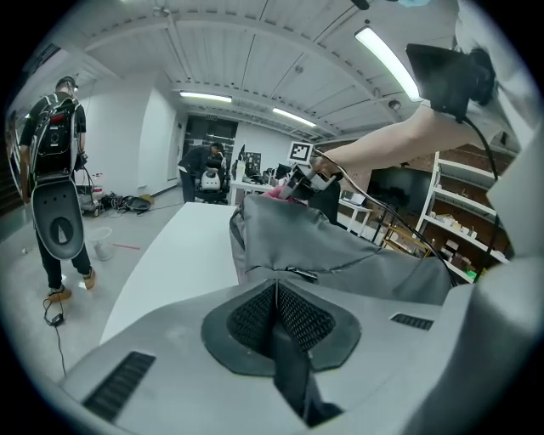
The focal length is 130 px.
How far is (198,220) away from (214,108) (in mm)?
4876

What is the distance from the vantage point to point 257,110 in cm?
321.5

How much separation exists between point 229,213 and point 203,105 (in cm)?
453.6

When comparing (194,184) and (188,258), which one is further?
(194,184)

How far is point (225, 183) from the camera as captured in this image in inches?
97.50

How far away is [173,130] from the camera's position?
271.9 centimetres

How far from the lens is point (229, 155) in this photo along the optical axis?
430.8 cm

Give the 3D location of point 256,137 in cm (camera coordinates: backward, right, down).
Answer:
(-419.3, -69.6, -289.9)

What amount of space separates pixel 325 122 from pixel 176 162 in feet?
16.163

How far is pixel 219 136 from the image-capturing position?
3.995 m

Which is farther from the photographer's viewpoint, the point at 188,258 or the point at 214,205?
the point at 214,205

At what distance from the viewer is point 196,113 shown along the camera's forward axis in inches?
131.32

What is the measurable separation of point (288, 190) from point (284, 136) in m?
5.054

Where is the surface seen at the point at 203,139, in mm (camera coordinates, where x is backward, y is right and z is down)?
(-3873, -2586, -2795)

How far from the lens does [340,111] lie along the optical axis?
2424 millimetres

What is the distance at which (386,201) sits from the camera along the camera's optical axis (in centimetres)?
202.9

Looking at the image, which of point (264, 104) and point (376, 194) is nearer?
point (376, 194)
